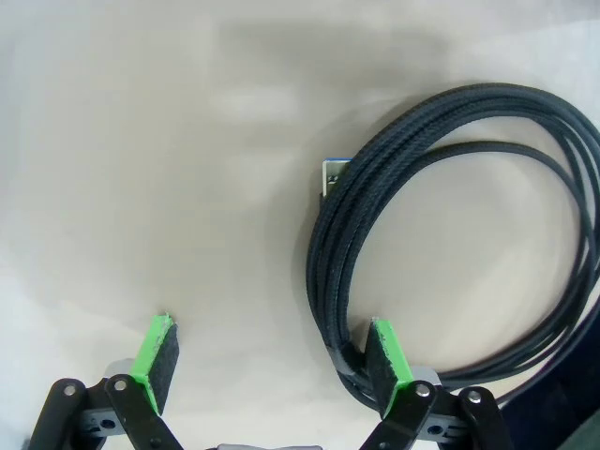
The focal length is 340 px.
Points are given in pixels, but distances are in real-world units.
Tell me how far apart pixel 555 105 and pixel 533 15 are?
4.0cm

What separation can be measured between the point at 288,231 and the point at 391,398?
0.226 feet

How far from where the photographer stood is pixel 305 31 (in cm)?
9.7

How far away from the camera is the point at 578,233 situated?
14.4 centimetres

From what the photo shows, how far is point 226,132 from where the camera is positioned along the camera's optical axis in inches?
4.28

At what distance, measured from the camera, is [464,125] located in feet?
0.377

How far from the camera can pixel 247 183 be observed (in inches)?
4.61

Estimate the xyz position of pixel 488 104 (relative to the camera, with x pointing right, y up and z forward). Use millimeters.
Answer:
(69, 47, 106)

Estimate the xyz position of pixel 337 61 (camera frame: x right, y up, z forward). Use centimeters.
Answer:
(1.2, 5.6, 10.2)

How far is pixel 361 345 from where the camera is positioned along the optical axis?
0.154 meters

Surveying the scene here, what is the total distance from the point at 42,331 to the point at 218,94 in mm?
149

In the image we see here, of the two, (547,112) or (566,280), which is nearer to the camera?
(547,112)

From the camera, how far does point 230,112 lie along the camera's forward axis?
106 millimetres

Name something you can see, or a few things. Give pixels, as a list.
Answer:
- coiled cable (450,234)

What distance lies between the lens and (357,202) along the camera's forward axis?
11.6cm

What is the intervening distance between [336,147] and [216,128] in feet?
0.136

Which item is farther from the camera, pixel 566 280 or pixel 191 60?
pixel 566 280

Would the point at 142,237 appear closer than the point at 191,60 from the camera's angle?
No
